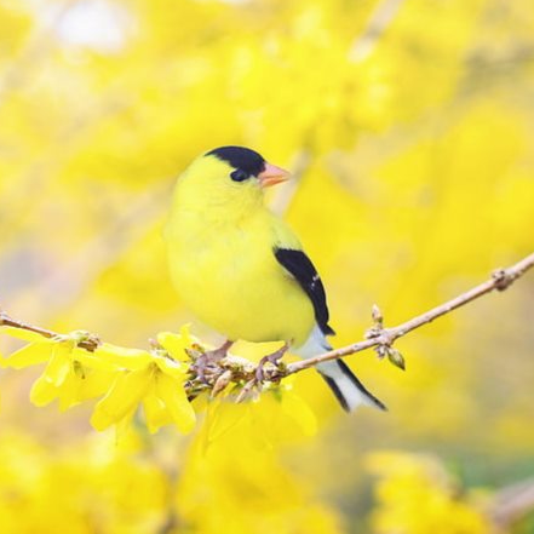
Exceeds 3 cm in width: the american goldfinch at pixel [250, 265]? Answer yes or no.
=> yes
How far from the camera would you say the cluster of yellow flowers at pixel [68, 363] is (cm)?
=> 49.9 cm
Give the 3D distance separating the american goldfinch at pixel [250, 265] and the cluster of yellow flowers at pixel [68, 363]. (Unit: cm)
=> 8.0 cm
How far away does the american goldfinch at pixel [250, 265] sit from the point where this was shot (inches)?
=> 20.7 in
